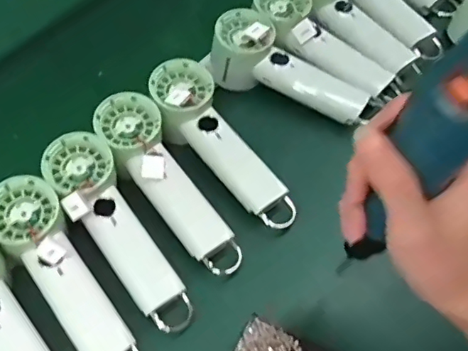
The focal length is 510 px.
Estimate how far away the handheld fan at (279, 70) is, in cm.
54.5
